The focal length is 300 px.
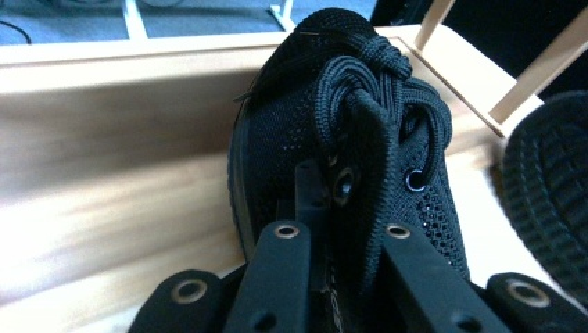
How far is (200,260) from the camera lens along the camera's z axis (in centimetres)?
17.7

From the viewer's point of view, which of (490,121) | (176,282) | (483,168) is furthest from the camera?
(490,121)

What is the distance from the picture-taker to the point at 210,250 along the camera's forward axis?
0.596 feet

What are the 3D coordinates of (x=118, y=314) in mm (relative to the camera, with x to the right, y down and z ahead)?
(-91, 76, 154)

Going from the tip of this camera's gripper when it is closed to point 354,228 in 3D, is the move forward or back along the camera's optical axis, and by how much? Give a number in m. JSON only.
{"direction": "back", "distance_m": 0.039}

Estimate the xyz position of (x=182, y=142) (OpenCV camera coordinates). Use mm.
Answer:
(-84, -18, 225)

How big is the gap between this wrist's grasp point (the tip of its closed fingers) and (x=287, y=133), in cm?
2.6

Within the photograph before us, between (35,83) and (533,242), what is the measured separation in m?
0.405

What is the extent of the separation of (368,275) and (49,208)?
193mm

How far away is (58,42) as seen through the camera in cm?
120.3

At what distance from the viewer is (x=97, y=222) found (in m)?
0.176

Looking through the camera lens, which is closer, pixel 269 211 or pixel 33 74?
pixel 269 211

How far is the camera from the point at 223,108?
25.4cm

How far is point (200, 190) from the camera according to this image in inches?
8.05

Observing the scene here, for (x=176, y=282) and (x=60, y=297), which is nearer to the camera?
(x=176, y=282)

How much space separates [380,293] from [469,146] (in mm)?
280

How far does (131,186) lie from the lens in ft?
0.639

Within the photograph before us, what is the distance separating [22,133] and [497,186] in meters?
0.380

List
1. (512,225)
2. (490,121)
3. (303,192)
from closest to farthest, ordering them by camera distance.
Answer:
(303,192)
(512,225)
(490,121)

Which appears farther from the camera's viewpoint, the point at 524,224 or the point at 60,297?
the point at 524,224

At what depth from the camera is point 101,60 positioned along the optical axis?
25.5 cm

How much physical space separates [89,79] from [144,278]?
0.568ft

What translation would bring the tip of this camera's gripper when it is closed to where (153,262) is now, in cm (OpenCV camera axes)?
(-8.9, 4.7, 5.6)

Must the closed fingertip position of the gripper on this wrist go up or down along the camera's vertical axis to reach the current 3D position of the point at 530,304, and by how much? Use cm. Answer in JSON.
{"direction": "down", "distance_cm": 1.7}

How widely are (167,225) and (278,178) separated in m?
0.102

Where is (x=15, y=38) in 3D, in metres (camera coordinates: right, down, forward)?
(-1.081, -0.500, 1.164)

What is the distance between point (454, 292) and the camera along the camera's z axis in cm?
5.4
